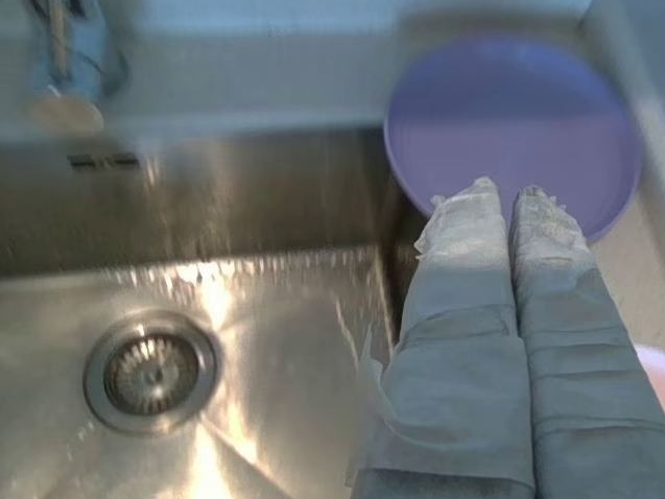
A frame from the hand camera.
Please report the distance between the lens and pixel column 314, row 330.
About 71.7 cm from the camera.
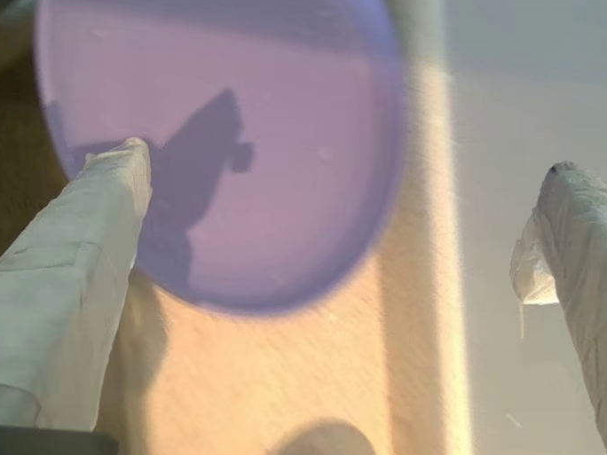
Please report the distance between the lens and pixel column 183, row 186.
About 24.3 cm from the camera.
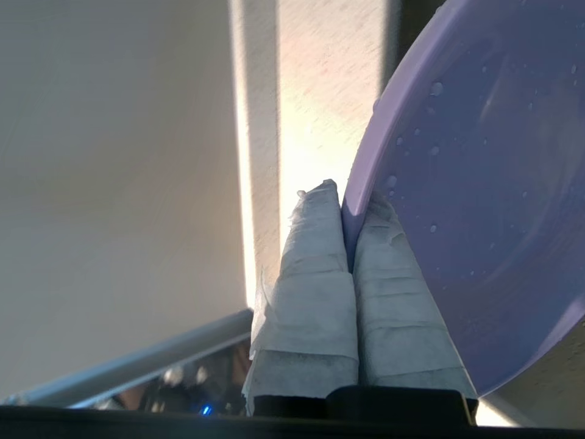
Please report the distance between the lens and pixel column 577, row 287.
About 20.9 cm from the camera.
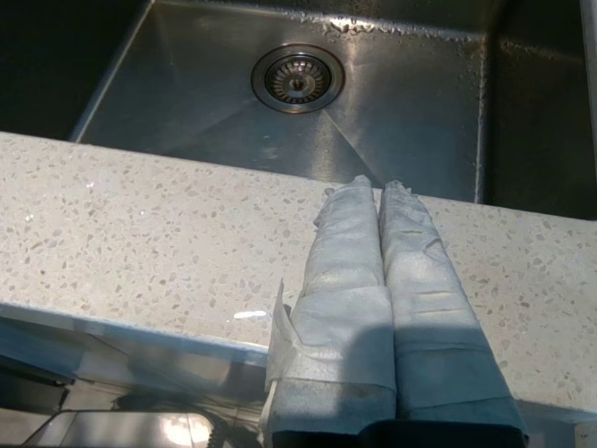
Please report the distance between the lens and pixel column 292, row 39.
About 64.5 cm from the camera.
